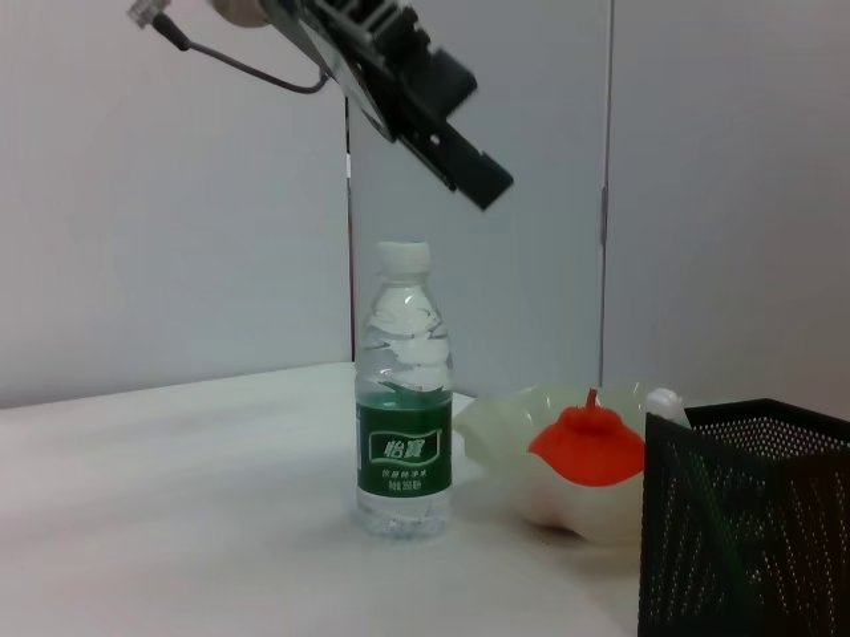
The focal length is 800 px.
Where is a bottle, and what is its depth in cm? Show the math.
Location: (405, 400)
Opposite edges: (403, 243), (403, 536)
Apparent size = 536 - 243 = 293 px
Real size ≈ 17.5 cm
Depth = focal length · real size / apparent size = 800 · 17.5 / 293 = 47.8 cm
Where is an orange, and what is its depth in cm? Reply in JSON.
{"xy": [591, 445], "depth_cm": 49.5}
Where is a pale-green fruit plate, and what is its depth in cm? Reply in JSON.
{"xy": [511, 430], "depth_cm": 59.2}
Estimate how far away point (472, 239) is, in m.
0.81
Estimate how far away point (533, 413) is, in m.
0.61
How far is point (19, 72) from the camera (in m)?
0.78
